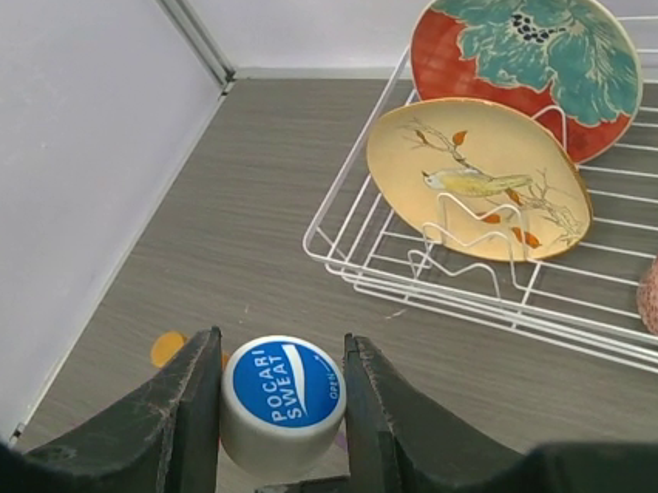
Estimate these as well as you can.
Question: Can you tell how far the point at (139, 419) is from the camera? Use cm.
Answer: 8.7 centimetres

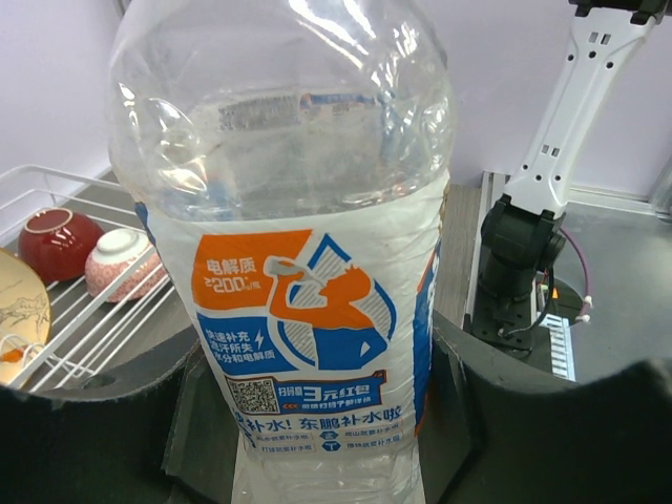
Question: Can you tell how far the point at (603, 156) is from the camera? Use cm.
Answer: 69.5 centimetres

